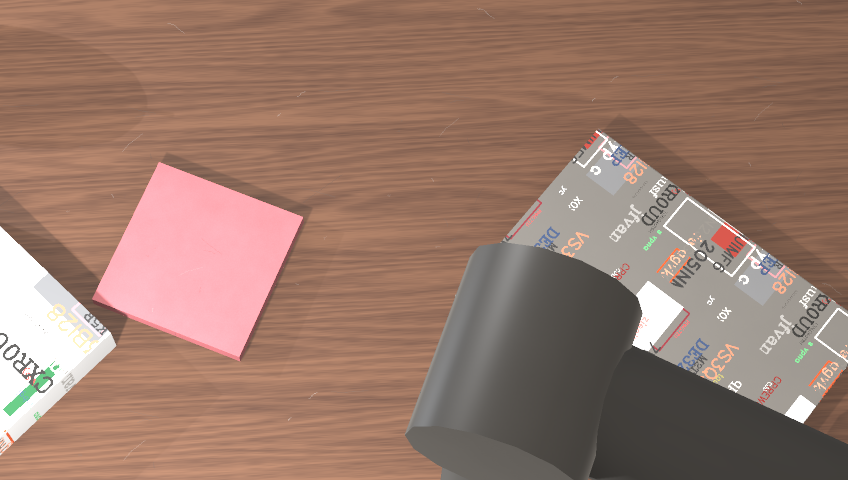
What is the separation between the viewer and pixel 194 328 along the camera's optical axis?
54.38 inches

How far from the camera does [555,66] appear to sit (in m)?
1.46

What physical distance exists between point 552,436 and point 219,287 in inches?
29.28

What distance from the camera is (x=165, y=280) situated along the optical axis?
139.3 cm

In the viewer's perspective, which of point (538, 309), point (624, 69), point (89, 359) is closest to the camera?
point (538, 309)

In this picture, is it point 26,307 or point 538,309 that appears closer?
point 538,309

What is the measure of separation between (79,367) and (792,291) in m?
0.48

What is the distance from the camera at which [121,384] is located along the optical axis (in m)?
1.38

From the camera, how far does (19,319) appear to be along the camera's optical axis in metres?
1.36

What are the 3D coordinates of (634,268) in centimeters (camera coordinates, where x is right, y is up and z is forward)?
(14.2, -1.9, 139.3)

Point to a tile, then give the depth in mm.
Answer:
[198,261], 1398 mm

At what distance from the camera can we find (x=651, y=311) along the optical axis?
1382 mm

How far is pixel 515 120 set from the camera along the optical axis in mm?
1448

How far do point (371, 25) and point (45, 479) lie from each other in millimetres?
394

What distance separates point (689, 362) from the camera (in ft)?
4.49

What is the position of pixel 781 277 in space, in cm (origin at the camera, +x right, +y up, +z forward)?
(24.1, -2.5, 139.2)

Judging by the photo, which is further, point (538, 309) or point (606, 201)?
point (606, 201)

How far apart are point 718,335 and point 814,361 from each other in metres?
0.07
